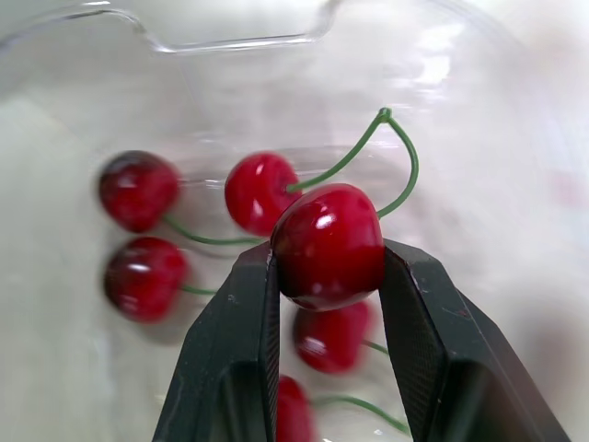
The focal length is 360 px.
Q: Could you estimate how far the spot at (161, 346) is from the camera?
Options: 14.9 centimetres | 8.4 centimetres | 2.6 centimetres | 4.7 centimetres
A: 14.9 centimetres
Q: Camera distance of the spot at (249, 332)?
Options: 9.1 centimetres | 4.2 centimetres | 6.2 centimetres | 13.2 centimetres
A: 6.2 centimetres
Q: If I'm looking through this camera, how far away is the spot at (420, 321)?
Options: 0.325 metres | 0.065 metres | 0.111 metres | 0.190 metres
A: 0.065 metres
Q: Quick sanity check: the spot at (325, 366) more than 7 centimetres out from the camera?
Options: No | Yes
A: Yes
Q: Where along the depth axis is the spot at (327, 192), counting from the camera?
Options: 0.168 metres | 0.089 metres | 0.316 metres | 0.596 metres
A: 0.089 metres
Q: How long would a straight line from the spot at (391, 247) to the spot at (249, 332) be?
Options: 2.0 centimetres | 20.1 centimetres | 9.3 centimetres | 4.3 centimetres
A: 4.3 centimetres
